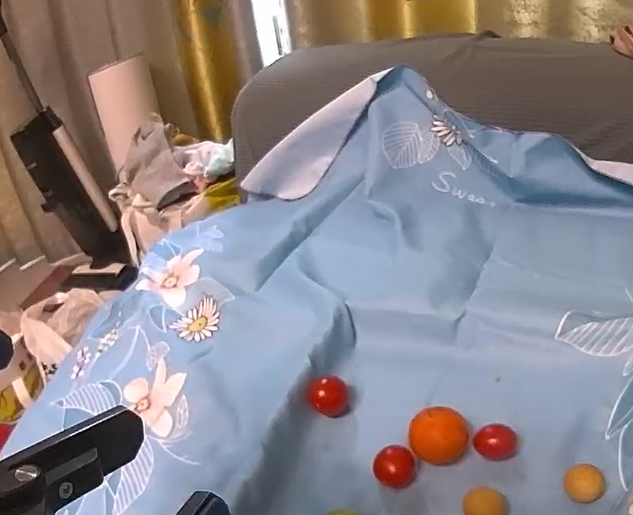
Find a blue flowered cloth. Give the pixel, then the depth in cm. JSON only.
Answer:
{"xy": [516, 301], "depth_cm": 40.6}

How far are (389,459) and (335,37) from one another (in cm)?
101.7

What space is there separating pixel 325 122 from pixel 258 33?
0.55 m

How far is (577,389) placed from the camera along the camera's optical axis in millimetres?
327

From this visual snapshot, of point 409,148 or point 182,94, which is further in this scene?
point 182,94

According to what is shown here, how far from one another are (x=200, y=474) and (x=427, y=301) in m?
0.24

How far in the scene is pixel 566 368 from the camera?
34.5cm

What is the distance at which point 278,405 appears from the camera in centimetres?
35.6

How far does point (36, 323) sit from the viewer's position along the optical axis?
2.331ft

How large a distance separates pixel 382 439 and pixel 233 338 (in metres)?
0.20

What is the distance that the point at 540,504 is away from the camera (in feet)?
0.85

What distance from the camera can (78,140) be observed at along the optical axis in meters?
1.47

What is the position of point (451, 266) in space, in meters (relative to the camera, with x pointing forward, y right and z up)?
(0.457, 0.129, -0.007)

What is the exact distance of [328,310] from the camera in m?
0.44

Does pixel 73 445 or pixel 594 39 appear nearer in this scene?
pixel 73 445

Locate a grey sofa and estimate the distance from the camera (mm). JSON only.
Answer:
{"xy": [516, 79], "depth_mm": 594}

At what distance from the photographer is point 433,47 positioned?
679mm

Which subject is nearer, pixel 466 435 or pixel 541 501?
pixel 541 501

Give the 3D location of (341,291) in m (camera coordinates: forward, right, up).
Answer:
(0.489, 0.025, -0.034)
